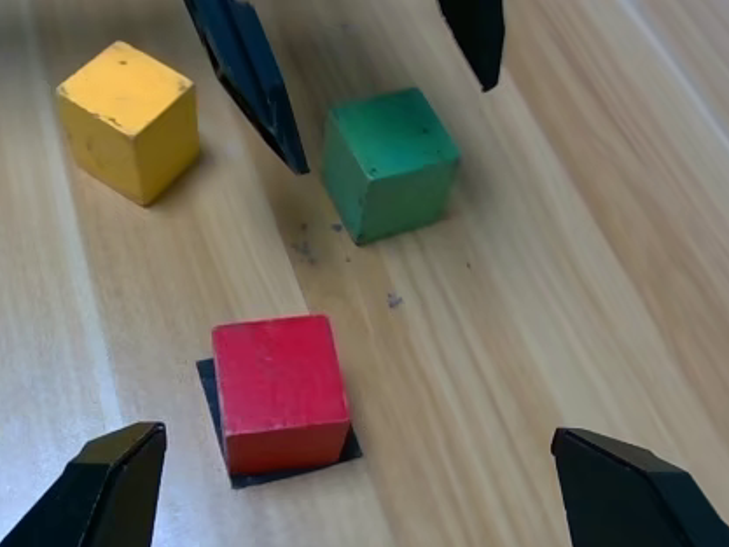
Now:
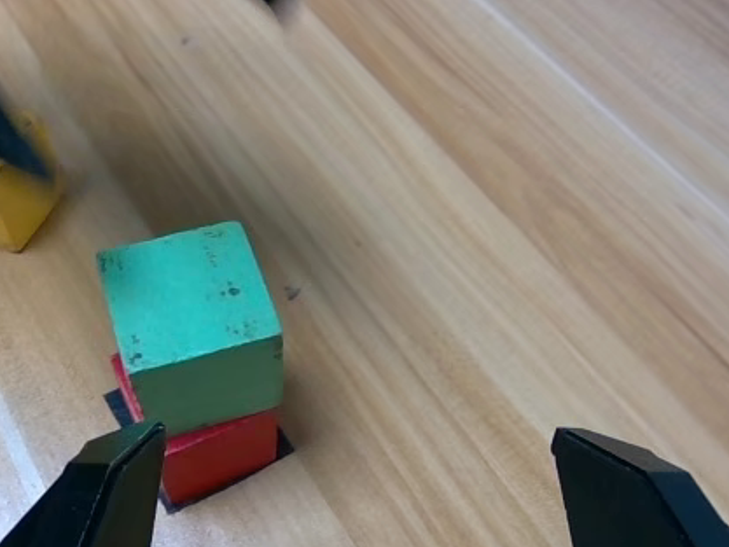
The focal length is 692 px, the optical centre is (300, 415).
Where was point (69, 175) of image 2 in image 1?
[207, 141]
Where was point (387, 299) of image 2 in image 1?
[484, 327]
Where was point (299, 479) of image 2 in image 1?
[361, 484]
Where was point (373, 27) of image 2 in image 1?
[533, 44]
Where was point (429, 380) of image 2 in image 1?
[507, 416]
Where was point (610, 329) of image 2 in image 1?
[701, 406]
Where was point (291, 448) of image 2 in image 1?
[359, 453]
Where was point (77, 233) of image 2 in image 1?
[203, 198]
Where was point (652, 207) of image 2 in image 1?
out of view
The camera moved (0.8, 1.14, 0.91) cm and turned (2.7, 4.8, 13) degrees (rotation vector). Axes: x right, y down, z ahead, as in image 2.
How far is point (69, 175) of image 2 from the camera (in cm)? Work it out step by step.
Match in image 1: (207, 141)
Lens distortion: small
Corrected for the turn = (207, 141) rotated by (-2.7, -4.8, -13) degrees = (94, 207)
Shift in y = 207 - 175 = 32 px
Pixels from centre = 207 - 415 = -208 px
Depth = (focal length × move down - pixels from centre × move ahead) / shift = (692 × 1.14 - (-208) × 0.91) / 32 = (788.88 - (-189.28)) / 32 = 978.16 / 32 = 30.6 cm
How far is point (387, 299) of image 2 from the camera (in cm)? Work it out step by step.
Match in image 1: (484, 327)
Lens distortion: small
Corrected for the turn = (484, 327) rotated by (-2.7, -4.8, -13) degrees = (403, 329)
Shift in y = 329 - 299 = 30 px
Pixels from centre = 329 - 415 = -86 px
Depth = (focal length × move down - pixels from centre × move ahead) / shift = (692 × 1.14 - (-86) × 0.91) / 30 = (788.88 - (-78.26)) / 30 = 867.14 / 30 = 28.9 cm
